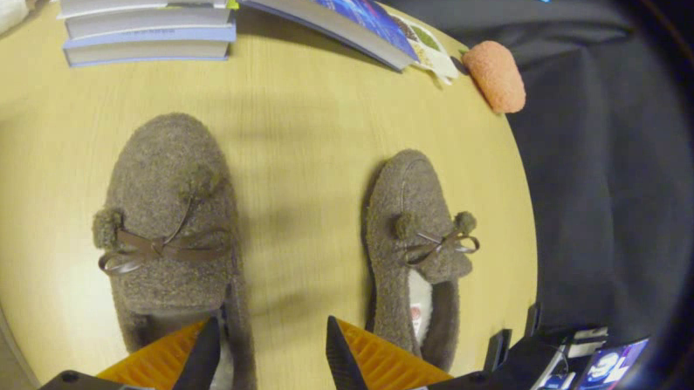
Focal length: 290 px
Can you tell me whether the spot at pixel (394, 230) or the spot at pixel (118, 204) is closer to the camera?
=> The spot at pixel (118, 204)
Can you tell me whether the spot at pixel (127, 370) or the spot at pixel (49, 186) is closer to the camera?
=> The spot at pixel (127, 370)
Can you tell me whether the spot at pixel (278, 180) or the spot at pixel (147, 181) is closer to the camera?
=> The spot at pixel (147, 181)
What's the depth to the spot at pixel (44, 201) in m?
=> Approx. 0.119 metres
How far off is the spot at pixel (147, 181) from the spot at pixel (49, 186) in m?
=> Approx. 0.106 metres
